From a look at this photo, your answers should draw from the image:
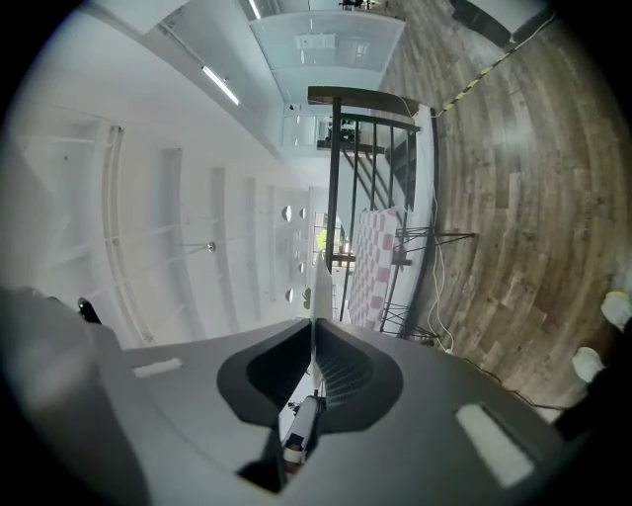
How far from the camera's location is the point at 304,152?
145.05 inches

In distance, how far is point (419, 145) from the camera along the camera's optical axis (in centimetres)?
128.4

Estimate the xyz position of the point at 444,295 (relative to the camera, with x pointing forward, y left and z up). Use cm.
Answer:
(108.6, -116.0, -41.2)

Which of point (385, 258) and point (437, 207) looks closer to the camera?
point (385, 258)

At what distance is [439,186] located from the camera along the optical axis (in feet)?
3.873

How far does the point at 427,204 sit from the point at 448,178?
32.9cm

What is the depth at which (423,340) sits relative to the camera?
120.0cm

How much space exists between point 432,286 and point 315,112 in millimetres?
4981

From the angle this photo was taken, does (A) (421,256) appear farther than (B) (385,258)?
Yes

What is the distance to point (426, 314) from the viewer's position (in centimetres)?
130.2

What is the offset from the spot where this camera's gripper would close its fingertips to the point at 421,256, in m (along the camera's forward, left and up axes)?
(1.296, -1.111, -0.019)

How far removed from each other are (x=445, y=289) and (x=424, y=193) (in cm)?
97.1

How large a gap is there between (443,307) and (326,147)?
3104 mm

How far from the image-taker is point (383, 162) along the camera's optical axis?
2.621 metres

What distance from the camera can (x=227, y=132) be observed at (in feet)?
5.735

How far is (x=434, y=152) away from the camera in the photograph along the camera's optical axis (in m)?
1.115

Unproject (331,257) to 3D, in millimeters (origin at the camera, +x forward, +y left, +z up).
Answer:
(1574, -151, -83)

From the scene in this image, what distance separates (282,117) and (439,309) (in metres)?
5.544

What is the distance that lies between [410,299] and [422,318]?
249mm

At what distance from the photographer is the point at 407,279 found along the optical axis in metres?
1.607

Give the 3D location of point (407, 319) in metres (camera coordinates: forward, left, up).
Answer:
(1.549, -1.087, -0.844)

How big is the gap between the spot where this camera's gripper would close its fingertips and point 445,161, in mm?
1801
